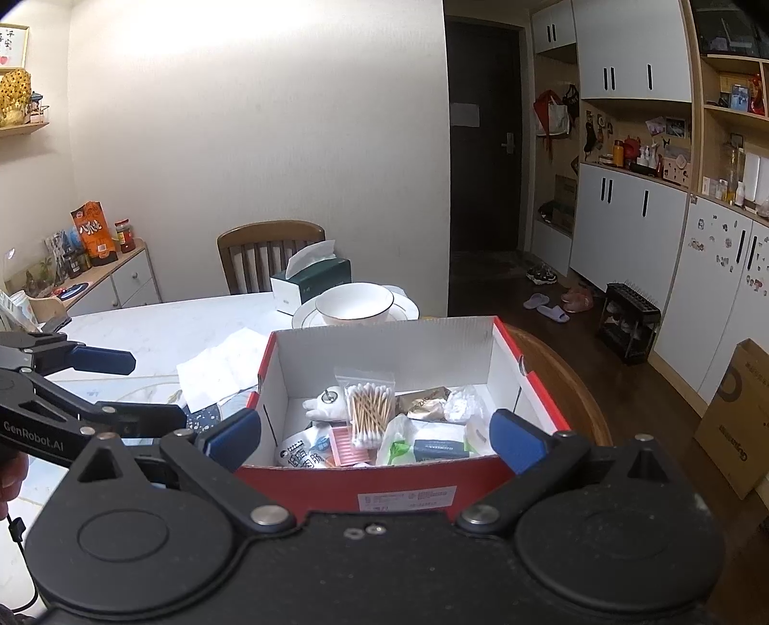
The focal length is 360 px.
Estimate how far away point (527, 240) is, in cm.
297.8
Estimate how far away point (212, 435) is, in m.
0.09
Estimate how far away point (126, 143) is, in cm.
105.6
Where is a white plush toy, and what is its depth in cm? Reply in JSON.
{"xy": [329, 406], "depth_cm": 38.2}
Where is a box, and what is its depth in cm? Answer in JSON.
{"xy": [460, 350], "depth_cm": 45.1}
